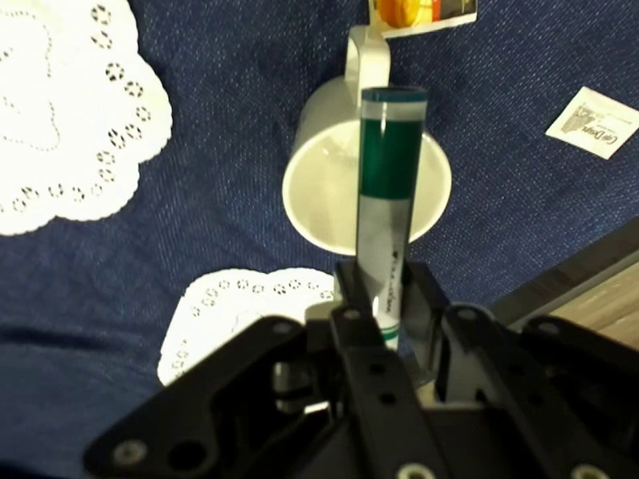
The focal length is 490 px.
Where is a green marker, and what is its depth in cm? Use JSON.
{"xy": [391, 105], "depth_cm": 14.2}
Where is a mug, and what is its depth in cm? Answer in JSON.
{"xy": [321, 177], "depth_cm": 29.1}
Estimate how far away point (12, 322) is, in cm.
50.1
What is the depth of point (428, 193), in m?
0.286
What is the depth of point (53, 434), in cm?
65.5
